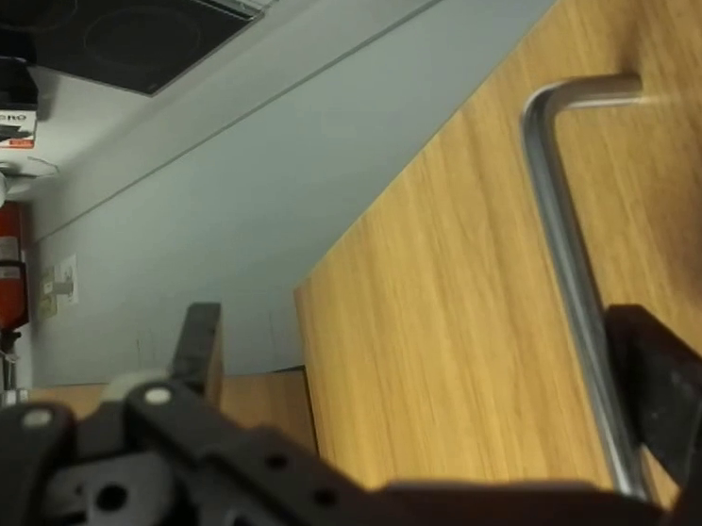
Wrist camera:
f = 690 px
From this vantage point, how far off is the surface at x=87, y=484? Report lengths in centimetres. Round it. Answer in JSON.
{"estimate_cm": 11}
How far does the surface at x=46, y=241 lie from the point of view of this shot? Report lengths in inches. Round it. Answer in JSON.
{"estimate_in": 60}
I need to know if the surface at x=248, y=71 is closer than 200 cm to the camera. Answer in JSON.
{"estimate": true}
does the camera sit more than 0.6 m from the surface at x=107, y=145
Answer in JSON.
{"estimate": true}
